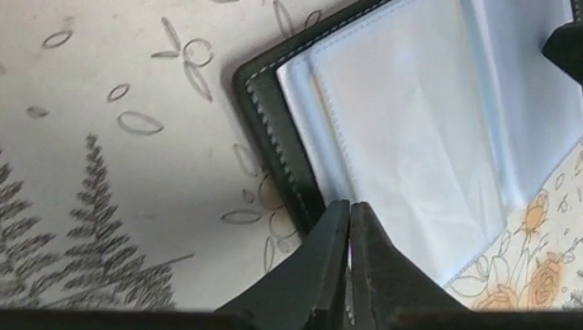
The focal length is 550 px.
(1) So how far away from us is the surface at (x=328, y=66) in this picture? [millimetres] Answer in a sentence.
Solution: In camera coordinates, the surface at (x=328, y=66) has a depth of 146 millimetres.
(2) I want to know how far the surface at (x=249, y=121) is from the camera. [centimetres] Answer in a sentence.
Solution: From the lens, the surface at (x=249, y=121) is about 13.3 centimetres away.
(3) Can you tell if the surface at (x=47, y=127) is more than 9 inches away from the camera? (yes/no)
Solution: No
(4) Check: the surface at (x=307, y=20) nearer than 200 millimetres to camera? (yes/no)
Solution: Yes
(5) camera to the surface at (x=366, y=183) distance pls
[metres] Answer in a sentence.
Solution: The surface at (x=366, y=183) lies at roughly 0.160 metres from the camera.
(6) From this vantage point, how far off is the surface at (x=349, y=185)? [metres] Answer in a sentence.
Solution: Seen from the camera, the surface at (x=349, y=185) lies at a depth of 0.156 metres.
